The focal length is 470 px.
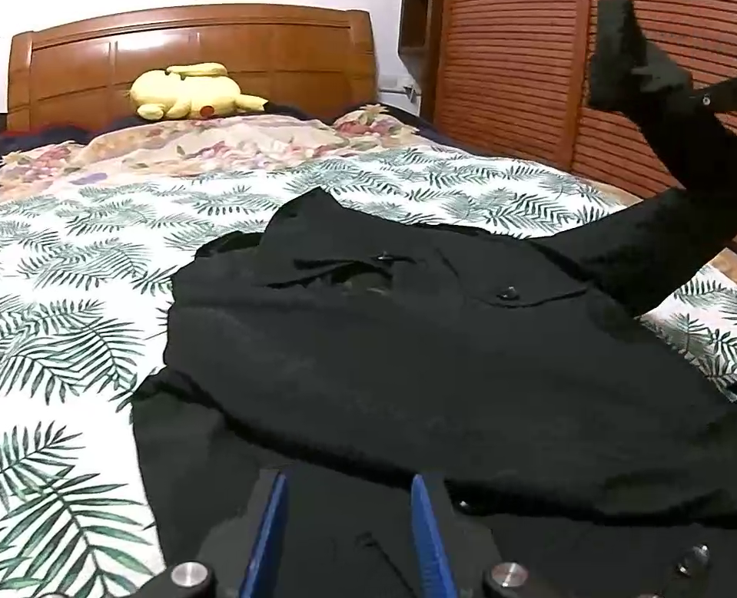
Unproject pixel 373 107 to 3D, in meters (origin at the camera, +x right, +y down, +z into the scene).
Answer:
(0.024, -0.720, 1.671)

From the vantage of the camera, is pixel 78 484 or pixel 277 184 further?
pixel 277 184

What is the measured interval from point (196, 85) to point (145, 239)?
1120 mm

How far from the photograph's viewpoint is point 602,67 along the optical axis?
28.5 cm

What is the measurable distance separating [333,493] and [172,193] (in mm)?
720

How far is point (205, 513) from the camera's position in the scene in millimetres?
196

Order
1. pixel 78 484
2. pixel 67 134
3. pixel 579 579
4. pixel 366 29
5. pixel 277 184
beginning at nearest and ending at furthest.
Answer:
pixel 579 579
pixel 78 484
pixel 277 184
pixel 67 134
pixel 366 29

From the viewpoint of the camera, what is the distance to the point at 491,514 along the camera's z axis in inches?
8.47

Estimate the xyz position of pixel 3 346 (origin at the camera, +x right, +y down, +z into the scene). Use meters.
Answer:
(-0.318, 0.030, 0.321)

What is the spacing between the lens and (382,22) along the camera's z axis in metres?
1.860

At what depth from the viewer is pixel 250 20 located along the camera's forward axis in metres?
1.589

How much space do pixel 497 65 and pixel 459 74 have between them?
202mm

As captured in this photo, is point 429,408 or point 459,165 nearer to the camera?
point 429,408

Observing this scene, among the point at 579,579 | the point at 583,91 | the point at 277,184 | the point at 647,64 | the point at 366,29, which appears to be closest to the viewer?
the point at 579,579

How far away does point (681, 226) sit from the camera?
34.4 centimetres

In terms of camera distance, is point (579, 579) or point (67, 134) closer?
point (579, 579)

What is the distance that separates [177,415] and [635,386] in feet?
1.044

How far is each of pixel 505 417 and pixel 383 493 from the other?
105 millimetres

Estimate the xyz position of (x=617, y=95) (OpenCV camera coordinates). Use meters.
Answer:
(0.176, -0.151, 0.282)

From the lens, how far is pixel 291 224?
1.757ft

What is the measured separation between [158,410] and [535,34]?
135.0cm

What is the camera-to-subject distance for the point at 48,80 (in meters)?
1.308

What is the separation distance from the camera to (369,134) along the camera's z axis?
1546 mm
